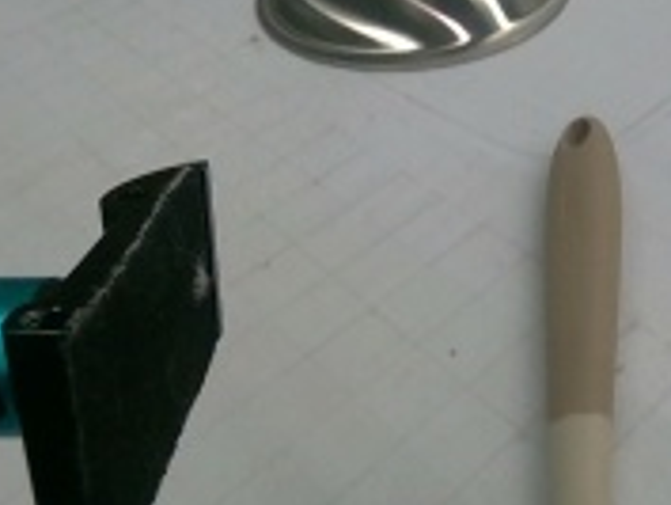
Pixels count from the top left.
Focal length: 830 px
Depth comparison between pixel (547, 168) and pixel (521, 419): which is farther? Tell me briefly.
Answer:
Probably pixel (547, 168).
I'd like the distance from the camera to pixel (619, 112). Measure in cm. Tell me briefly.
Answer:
Somewhere near 29.2cm.
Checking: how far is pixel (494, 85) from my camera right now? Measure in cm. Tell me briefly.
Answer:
Roughly 31.5cm.
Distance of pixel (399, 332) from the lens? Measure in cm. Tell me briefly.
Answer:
Roughly 23.7cm from the viewpoint.
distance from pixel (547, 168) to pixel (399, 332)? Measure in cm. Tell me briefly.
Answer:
They're about 8.4cm apart.
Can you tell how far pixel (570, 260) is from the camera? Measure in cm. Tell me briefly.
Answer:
Pixel (570, 260) sits about 23.0cm away.
